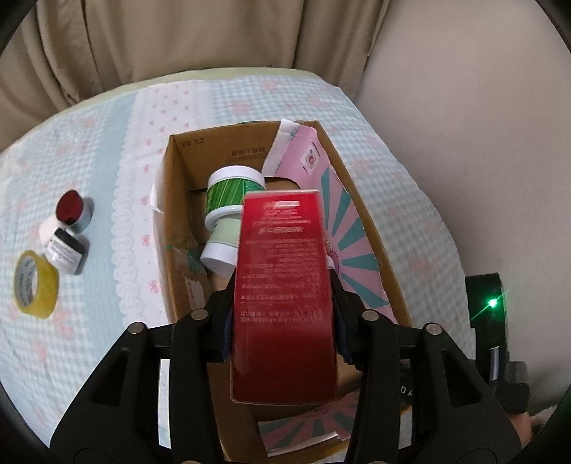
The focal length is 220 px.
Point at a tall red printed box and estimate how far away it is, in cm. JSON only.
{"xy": [284, 358], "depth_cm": 7.2}
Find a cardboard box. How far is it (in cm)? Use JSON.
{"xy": [193, 155], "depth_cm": 23.6}
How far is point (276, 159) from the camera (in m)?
0.286
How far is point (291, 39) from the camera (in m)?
0.514
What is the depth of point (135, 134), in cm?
33.4
